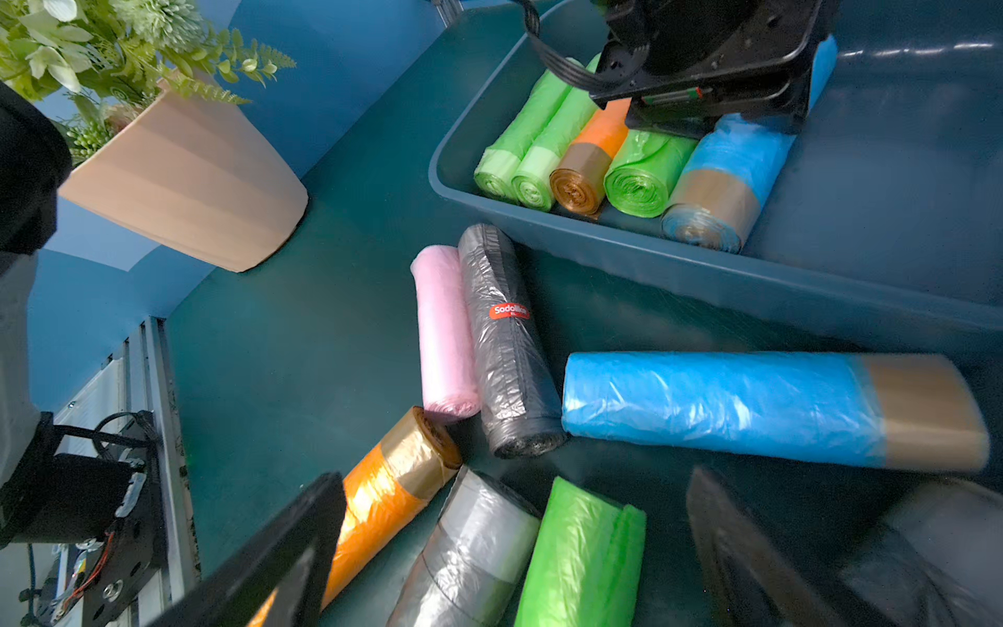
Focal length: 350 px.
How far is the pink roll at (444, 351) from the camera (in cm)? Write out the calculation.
Real span ≈ 13.4 cm
Endpoints: (430, 245), (454, 422)
Span in pixels = √((454 − 430)² + (422 − 245)²) = 179 px
Distance from the camera = focal length × real span ÷ span in pixels = 350 × 13.4 ÷ 179 = 26.2 cm
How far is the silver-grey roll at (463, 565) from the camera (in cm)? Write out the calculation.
Real span ≈ 4.7 cm
Endpoints: (425, 546), (514, 590)
Span in pixels = √((514 − 425)² + (590 − 546)²) = 99 px
Distance from the camera = focal length × real span ÷ span in pixels = 350 × 4.7 ÷ 99 = 16.6 cm
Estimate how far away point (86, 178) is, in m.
0.340
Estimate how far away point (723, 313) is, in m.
0.211
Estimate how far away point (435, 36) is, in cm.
68.2
